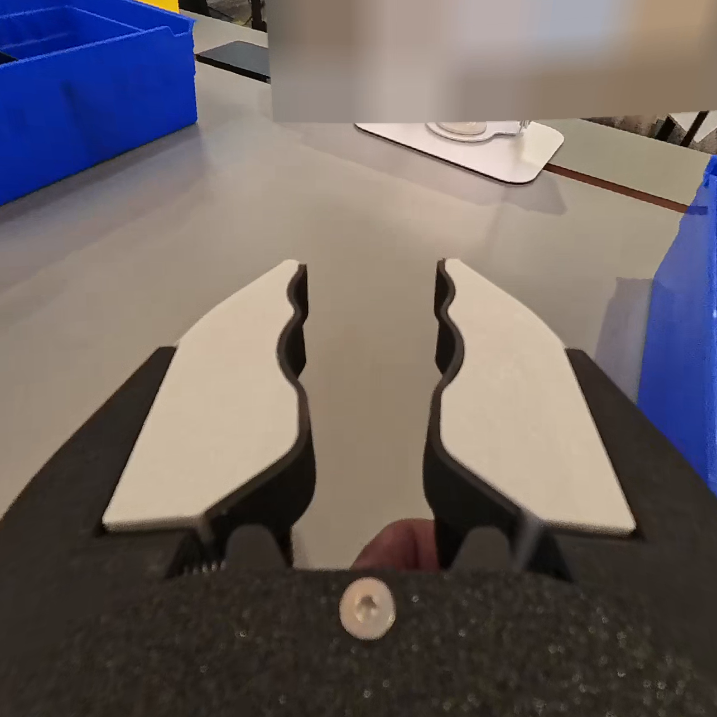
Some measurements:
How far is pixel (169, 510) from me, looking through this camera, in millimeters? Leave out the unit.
67
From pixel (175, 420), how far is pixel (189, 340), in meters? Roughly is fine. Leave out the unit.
0.02
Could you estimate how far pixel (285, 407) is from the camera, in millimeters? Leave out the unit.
81
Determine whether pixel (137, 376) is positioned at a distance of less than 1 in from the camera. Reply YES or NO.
NO
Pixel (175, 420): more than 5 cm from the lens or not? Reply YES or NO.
YES
